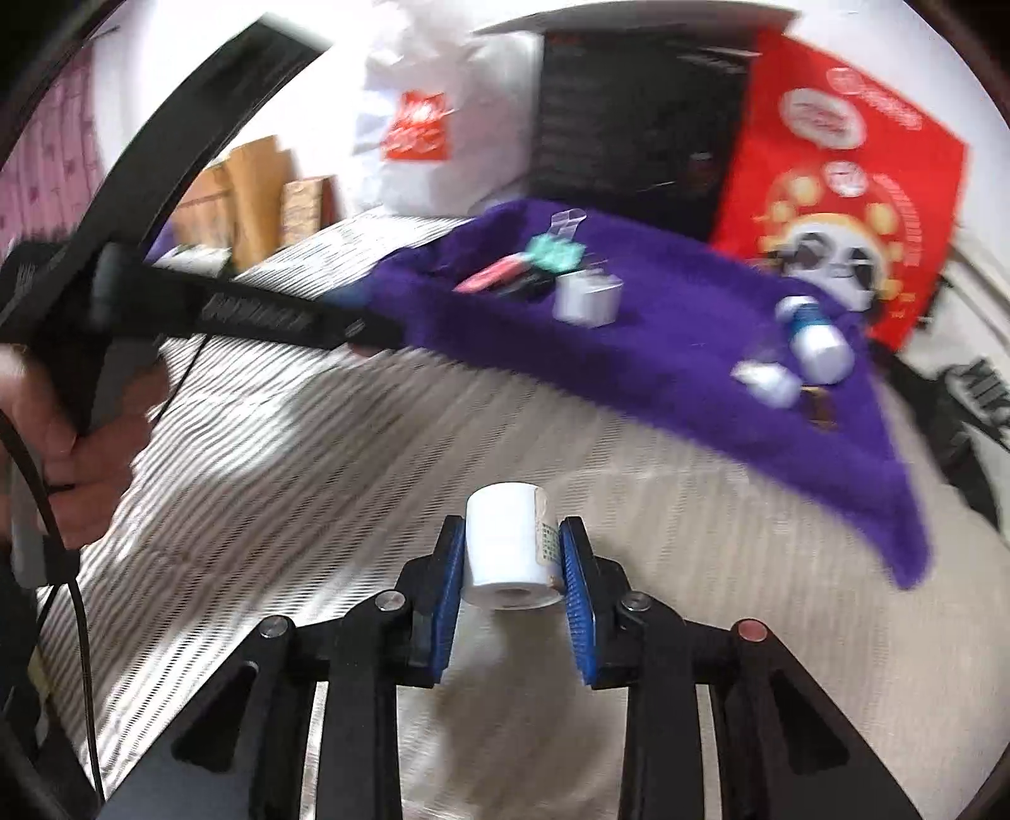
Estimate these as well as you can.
(1) The white cylinder near column 513, row 550 width? Answer in cm. Just the number.
Solution: 2.6
(2) If I'm looking through this camera, how far away is the white cylinder near column 513, row 550? Answer in cm. Just the number.
Solution: 10.0
(3) Give the depth of the purple towel near column 695, row 311 relative to the camera. Answer in cm. Just the number.
Solution: 26.6
